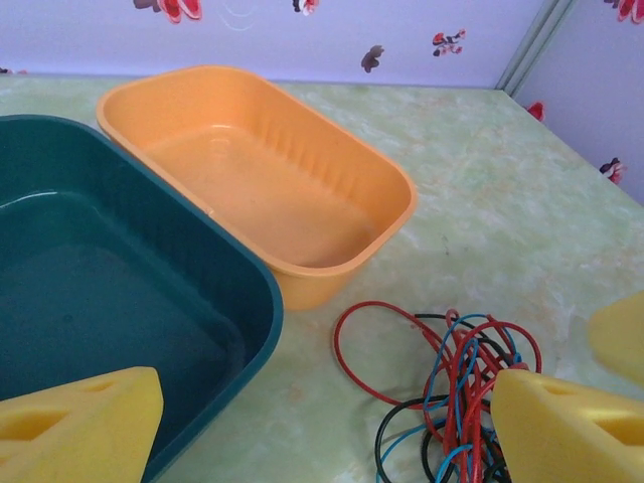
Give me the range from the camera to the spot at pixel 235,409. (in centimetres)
23.7 centimetres.
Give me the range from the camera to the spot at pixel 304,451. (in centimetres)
23.1 centimetres.
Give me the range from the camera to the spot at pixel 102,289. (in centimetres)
26.2 centimetres.
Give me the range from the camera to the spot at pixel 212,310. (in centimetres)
26.8 centimetres.
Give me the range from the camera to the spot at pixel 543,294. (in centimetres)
37.3 centimetres.
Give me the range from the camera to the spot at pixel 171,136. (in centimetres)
37.4 centimetres.
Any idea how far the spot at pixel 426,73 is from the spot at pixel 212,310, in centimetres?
57.2 centimetres.
